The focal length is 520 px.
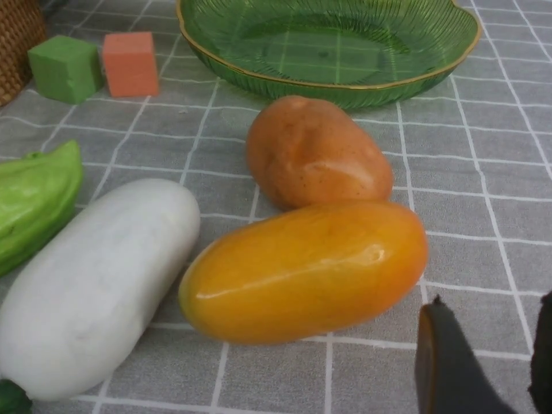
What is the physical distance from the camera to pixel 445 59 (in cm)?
43.1

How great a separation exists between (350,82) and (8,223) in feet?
0.928

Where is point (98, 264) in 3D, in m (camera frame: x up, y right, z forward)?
(-0.024, -0.073, 0.217)

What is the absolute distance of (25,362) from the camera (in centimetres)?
20.1

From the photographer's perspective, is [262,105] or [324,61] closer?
[262,105]

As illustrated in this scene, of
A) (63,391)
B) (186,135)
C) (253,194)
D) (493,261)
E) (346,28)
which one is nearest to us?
(63,391)

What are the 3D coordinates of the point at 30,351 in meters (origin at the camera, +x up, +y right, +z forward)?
(-0.055, -0.093, 0.201)

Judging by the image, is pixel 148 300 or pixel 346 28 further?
pixel 346 28

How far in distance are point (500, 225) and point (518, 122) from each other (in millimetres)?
121

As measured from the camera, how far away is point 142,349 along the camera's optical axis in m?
0.246

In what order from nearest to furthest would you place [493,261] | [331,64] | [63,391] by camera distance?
[63,391]
[493,261]
[331,64]

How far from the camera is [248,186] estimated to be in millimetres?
334

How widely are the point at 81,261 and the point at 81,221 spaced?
0.028m

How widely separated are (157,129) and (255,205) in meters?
0.107

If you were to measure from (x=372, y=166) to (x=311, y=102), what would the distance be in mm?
58

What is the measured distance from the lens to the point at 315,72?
44.3 cm

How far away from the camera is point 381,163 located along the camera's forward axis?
0.281 meters

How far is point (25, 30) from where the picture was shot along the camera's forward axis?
15.96 inches

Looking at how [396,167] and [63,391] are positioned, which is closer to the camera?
[63,391]

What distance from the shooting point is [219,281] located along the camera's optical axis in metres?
0.209

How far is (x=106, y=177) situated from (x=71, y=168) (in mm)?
58

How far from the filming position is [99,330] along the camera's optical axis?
0.677 feet

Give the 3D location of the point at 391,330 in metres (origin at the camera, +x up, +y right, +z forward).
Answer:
(-0.061, 0.057, 0.255)
